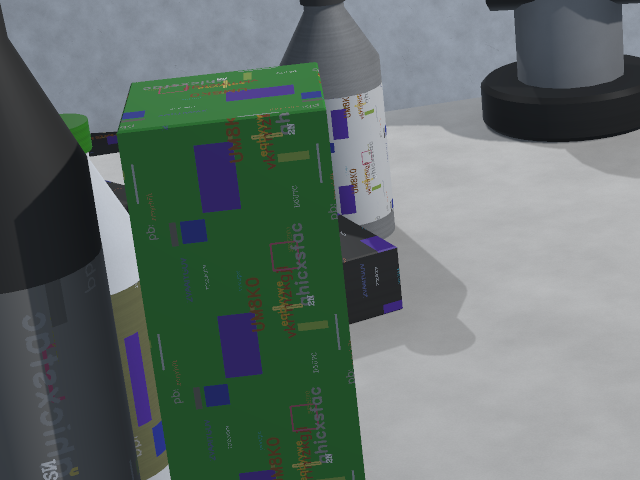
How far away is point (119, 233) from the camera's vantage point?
2.172 feet

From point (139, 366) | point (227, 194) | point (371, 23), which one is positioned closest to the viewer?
point (227, 194)

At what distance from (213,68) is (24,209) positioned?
3.006 meters

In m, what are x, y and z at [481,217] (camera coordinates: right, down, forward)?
(0.109, -0.015, 1.017)

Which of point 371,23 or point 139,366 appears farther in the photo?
point 371,23

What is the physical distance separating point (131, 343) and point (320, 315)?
0.138 meters

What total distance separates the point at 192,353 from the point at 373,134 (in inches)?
16.77

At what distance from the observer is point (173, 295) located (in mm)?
560

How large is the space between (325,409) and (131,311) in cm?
13.0

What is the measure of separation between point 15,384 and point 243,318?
9.1 cm

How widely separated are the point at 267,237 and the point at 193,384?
6.6cm

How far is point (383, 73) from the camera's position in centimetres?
348.6

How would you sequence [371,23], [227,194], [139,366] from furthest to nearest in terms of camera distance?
[371,23] → [139,366] → [227,194]

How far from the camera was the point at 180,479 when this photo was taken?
1.925 feet

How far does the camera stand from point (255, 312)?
564mm

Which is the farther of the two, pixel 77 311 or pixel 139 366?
pixel 139 366

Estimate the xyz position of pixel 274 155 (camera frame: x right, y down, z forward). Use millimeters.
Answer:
(-16, -30, 543)

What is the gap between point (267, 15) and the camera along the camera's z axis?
346.9 cm

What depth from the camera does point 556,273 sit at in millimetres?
912

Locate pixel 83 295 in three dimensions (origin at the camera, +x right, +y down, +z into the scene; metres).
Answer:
(-0.091, 0.021, 0.579)

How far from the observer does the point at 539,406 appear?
0.754 meters

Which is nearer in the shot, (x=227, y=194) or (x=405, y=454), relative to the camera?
(x=227, y=194)

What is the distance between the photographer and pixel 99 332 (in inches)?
23.24
